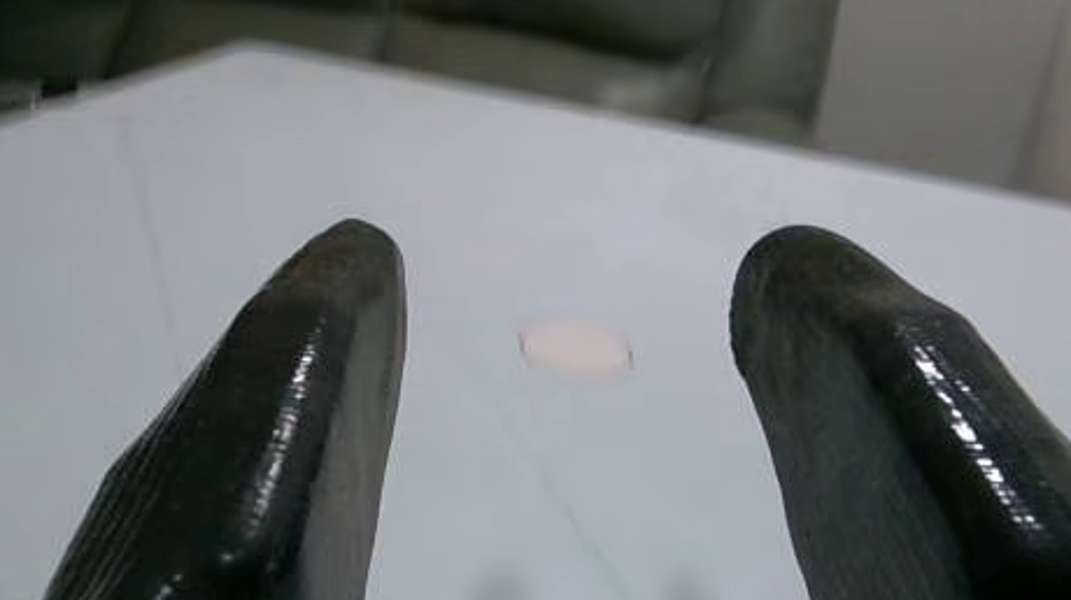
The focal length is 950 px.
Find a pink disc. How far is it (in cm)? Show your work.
Location: (571, 347)
Opposite edges: (516, 342), (632, 357)
Size in the image = √((632 - 516)² + (357 - 342)²) = 117 px
Physical size ≈ 4.9 cm
Distance from the camera = focal length · physical size / size in the image = 950 · 4.9 / 117 = 39.8 cm
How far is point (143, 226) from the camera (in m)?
0.457
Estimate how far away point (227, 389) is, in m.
0.066
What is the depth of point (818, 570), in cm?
7.9
